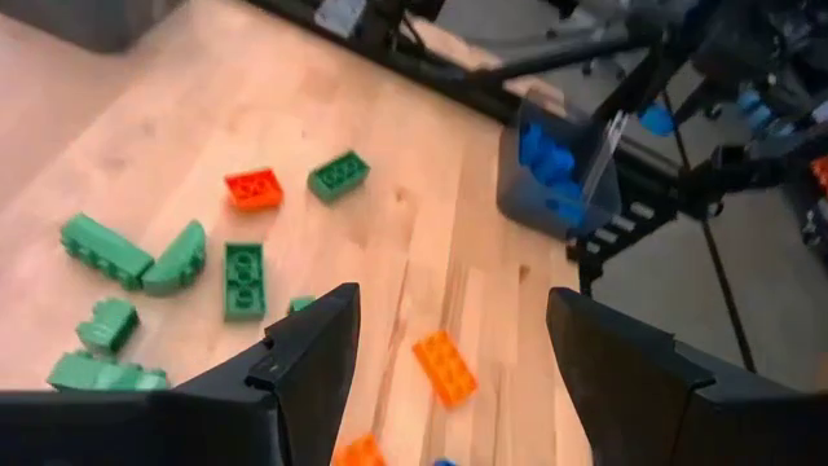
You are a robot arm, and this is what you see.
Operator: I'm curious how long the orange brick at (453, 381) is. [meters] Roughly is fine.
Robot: 0.06 meters
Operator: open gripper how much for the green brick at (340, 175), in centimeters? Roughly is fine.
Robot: 4 centimeters
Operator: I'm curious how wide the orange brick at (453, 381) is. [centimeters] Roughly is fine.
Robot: 4 centimeters
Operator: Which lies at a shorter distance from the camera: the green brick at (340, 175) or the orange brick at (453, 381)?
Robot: the orange brick
